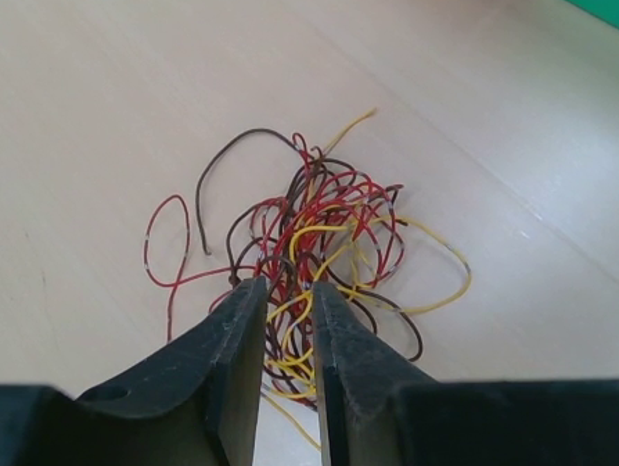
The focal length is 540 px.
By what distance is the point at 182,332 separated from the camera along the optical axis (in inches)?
11.32

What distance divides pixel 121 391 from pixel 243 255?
0.697 feet

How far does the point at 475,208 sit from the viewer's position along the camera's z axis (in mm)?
265

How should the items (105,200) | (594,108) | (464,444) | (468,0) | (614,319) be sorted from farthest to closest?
(105,200), (468,0), (594,108), (614,319), (464,444)

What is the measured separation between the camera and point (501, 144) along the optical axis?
0.882 feet

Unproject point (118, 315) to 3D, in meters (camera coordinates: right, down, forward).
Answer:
(-0.105, 0.045, 0.298)

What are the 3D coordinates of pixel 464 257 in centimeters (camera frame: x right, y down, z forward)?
(7.5, 1.2, 26.1)

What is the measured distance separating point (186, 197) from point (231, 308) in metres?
0.193

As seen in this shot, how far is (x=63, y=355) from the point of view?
0.301 metres

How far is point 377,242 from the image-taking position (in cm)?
27.3

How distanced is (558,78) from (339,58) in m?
0.114

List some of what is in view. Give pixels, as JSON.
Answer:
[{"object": "tangled cables", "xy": [312, 244]}]

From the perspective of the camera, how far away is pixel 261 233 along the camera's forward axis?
289 mm

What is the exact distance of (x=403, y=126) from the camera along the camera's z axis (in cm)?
28.3

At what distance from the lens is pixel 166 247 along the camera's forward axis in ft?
0.985

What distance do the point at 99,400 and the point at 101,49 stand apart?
0.325 m

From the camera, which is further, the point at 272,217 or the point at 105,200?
the point at 105,200

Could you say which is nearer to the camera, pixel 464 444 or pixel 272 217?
pixel 464 444
